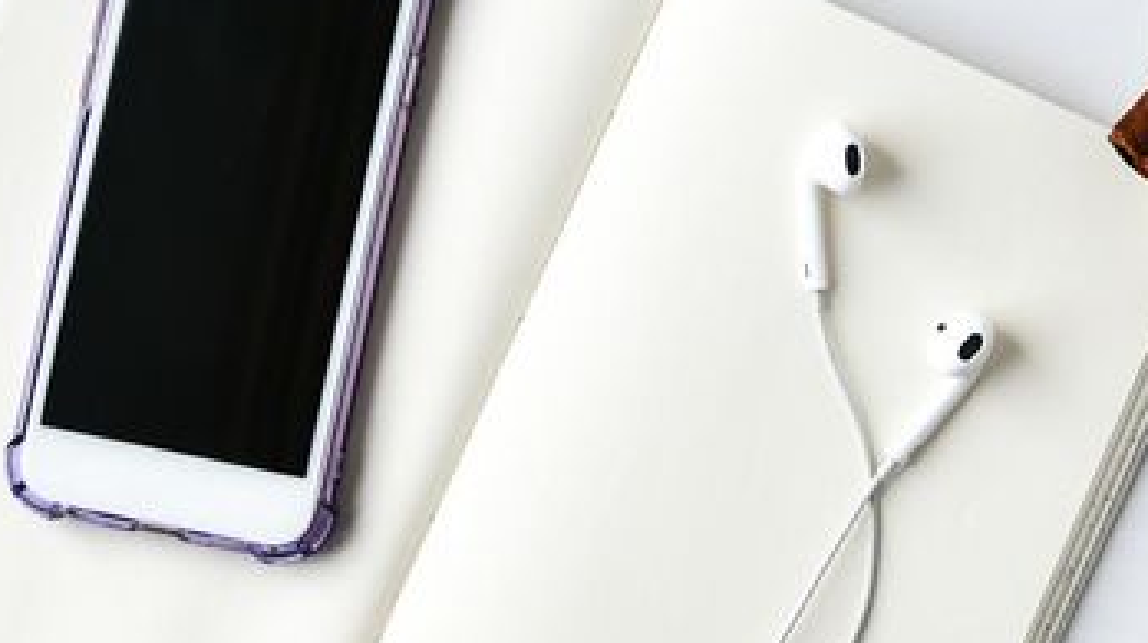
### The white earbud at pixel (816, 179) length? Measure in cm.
3.5 cm

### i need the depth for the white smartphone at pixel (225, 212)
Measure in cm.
59.6 cm

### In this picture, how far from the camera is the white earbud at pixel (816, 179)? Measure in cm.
58.6 cm

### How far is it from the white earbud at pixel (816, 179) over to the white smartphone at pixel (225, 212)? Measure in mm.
130 mm

